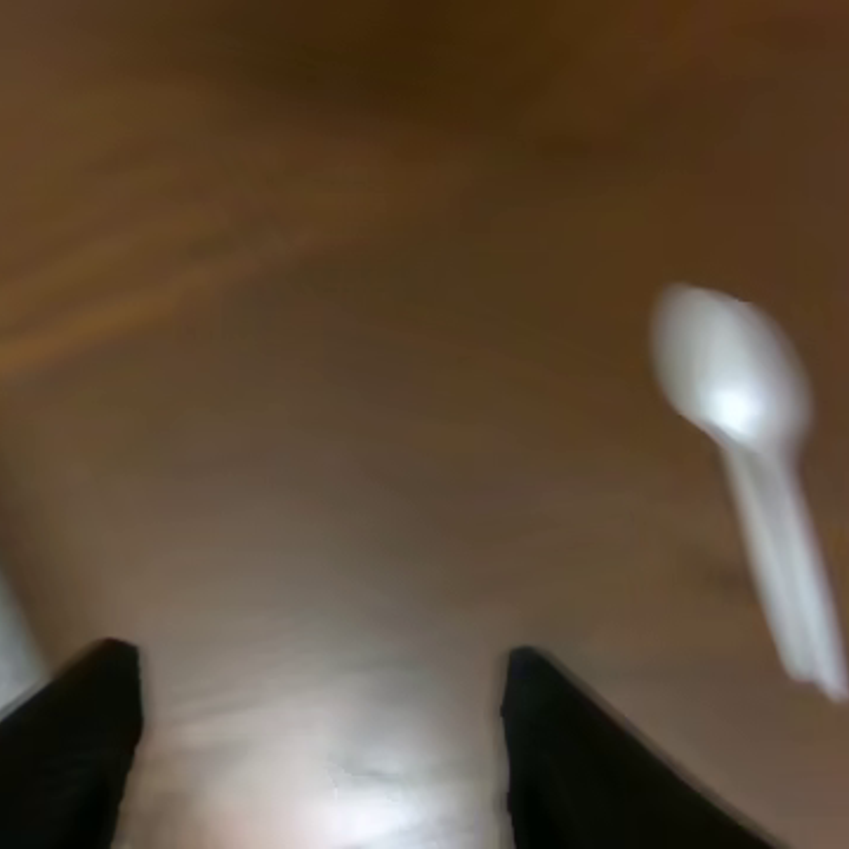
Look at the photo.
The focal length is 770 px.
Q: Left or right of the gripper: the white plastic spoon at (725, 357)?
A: right
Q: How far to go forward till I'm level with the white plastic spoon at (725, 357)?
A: ~9 inches
